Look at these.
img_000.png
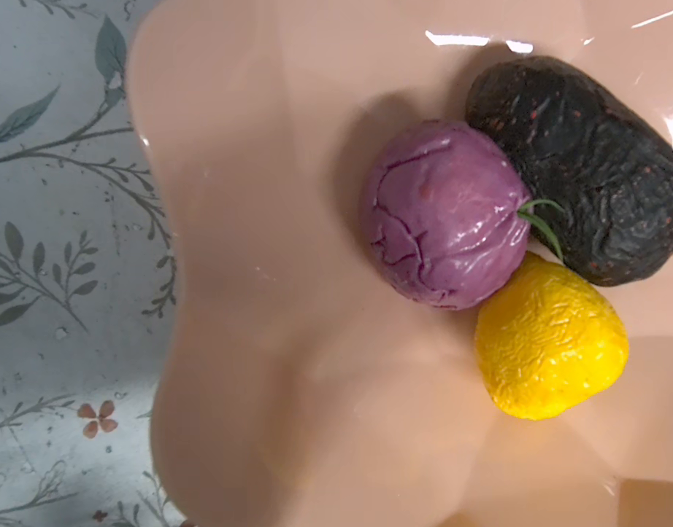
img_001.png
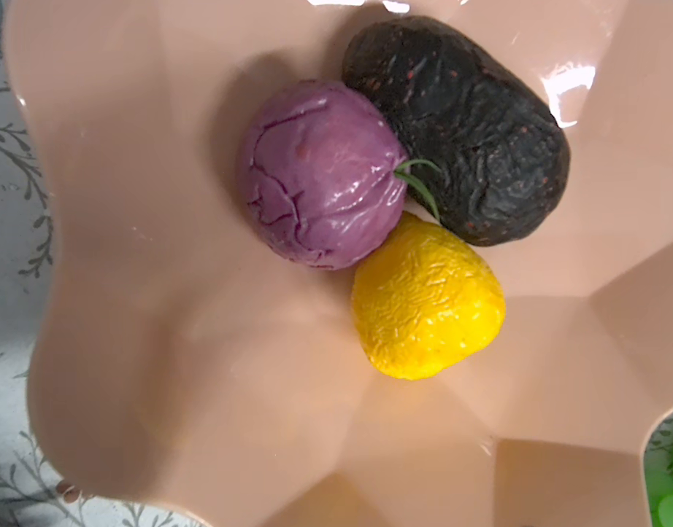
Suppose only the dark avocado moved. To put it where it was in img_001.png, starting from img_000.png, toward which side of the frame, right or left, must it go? Left
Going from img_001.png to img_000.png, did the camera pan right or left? Left
